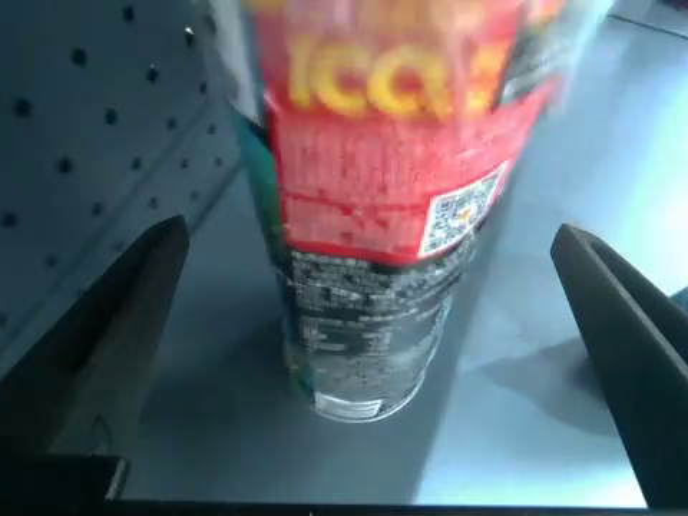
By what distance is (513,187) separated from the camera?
0.921 feet

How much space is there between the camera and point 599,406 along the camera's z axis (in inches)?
8.47

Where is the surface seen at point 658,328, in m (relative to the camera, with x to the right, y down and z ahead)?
(0.061, 0.014, 0.091)

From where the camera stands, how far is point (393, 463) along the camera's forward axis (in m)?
0.197

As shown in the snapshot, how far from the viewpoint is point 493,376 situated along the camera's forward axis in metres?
0.219

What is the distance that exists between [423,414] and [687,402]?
0.138 m

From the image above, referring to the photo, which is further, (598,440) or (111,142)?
(598,440)

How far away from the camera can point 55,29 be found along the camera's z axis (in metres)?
0.126

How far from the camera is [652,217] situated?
0.278m

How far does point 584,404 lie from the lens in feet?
0.705

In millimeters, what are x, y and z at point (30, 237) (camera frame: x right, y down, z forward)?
(-101, -7, 147)

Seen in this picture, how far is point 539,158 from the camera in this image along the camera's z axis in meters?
0.295

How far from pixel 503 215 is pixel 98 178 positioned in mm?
207

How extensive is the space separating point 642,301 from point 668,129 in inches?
11.39

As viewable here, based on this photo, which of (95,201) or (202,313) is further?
(202,313)

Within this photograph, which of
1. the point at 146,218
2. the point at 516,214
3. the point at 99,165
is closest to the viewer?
the point at 99,165

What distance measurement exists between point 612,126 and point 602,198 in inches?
2.63
